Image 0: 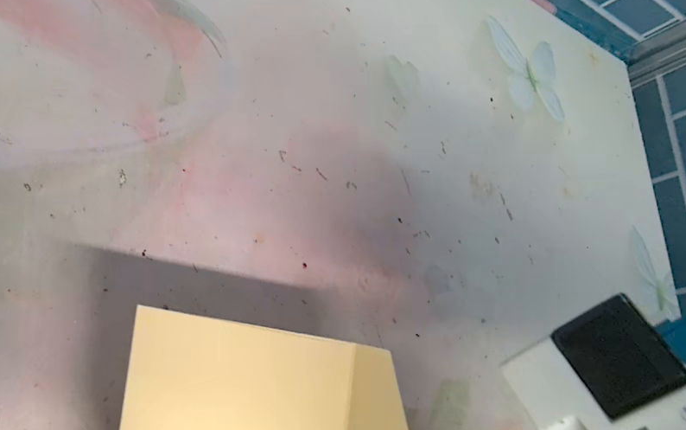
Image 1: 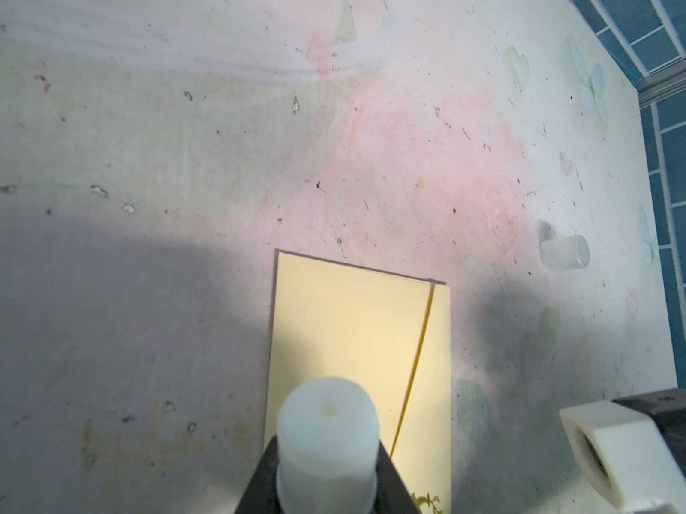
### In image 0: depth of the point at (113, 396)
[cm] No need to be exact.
Its depth is about 24 cm.

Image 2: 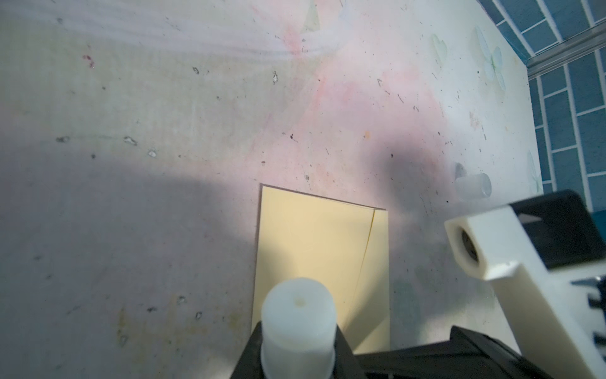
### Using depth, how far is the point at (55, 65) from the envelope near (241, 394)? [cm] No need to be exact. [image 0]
Straight line: 17 cm.

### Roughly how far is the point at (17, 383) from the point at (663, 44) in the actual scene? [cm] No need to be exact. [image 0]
roughly 79 cm

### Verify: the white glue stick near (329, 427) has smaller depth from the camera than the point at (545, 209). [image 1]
yes

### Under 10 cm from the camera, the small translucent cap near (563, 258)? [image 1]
no

